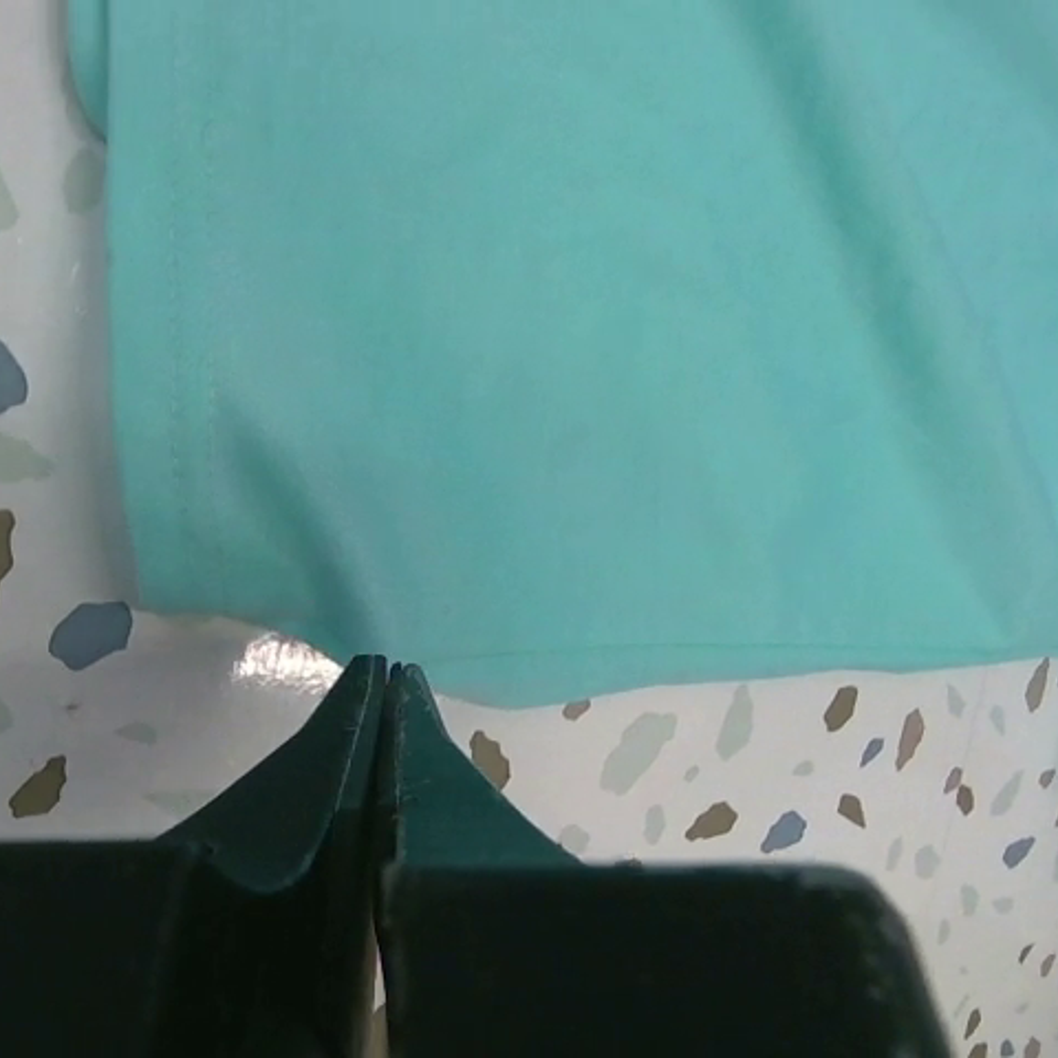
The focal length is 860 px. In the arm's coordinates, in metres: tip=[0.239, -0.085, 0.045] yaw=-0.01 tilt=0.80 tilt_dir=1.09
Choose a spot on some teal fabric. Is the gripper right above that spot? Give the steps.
Teal fabric: at (576, 347)
Spot straight below the gripper: (321, 629)
Gap right in the picture ~ 0.063 m
Gap up in the picture ~ 0.061 m
Picture right, in the arm's axes = (cos(yaw), sin(yaw)) = (cos(-0.01), sin(-0.01)) = (1.000, -0.010)
Picture up, in the arm's axes = (-sin(yaw), cos(yaw)) = (0.010, 1.000)
Move = gap right * picture right + gap up * picture up = 0.063 * (1.000, -0.010) + 0.061 * (0.010, 1.000) = (0.064, 0.060) m
Target = tip + move = (0.239, -0.085) + (0.064, 0.060) = (0.303, -0.025) m
Distance to move = sqrt(0.064**2 + 0.060**2) = 0.088 m
Lined up (within 0.02 m)? 0.088 >= 0.02, so no
